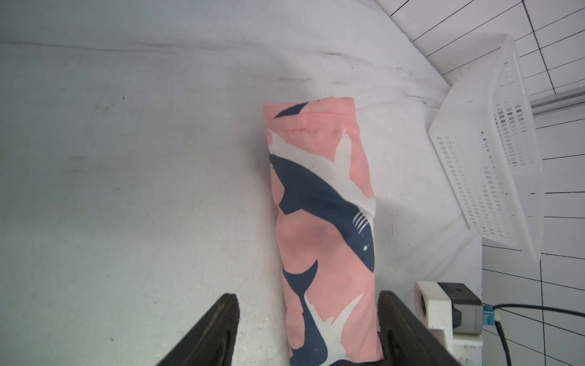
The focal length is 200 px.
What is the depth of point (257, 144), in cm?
19.9
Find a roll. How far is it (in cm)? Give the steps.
Position in the image: (322, 221)
Edge pixels: (277, 239), (372, 229)
Apparent span = sqrt((372 - 277)**2 + (239 - 229)**2) = 96 px
True span ~ 7.3 cm
Depth = focal length * true span / apparent span = 200 * 7.3 / 96 = 15.2 cm
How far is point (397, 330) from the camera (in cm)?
7.4
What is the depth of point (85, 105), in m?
0.13
